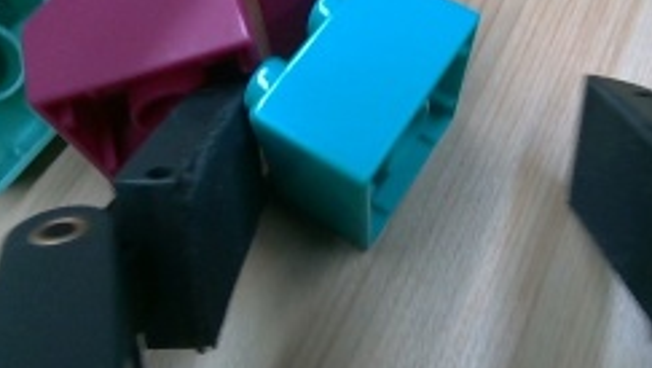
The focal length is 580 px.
**Question:** Distance of the spot at pixel (x=162, y=245) from the lens? (in cm) Roughly is fine. Tell me briefly.
**Answer:** About 7 cm.

**Question:** From this vantage point, how far off is the spot at pixel (x=452, y=92)? (in cm) Roughly is fine. Answer in a sentence.
**Answer:** That's 9 cm.

**Question:** Estimate the real-world distance between the spot at pixel (x=38, y=170) and the spot at pixel (x=162, y=245). (in cm) Roughly is fine. Answer in a sentence.
**Answer:** They're about 6 cm apart.

**Question:** Give the 3D distance separating the spot at pixel (x=317, y=208) and the spot at pixel (x=452, y=92). (in cm) Roughly is fine. Answer in a sentence.
**Answer:** They're about 3 cm apart.

**Question:** camera to the spot at pixel (x=205, y=178) distance pls
(in cm) Roughly is fine. Tell me briefly.
**Answer:** Approximately 7 cm.

**Question:** Kindly provide the distance between the spot at pixel (x=317, y=347) and the spot at pixel (x=436, y=30). (in cm) Roughly is fine. Tell me briefly.
**Answer:** Just about 5 cm.

**Question:** How far off is the spot at pixel (x=38, y=170) from whoever took this picture? (in cm) Roughly is fine. Answer in a sentence.
**Answer:** I'd estimate 11 cm.

**Question:** So how far away from us is the spot at pixel (x=436, y=30) in this picture? (in cm) Roughly is fine. Tell me briefly.
**Answer:** Around 8 cm.

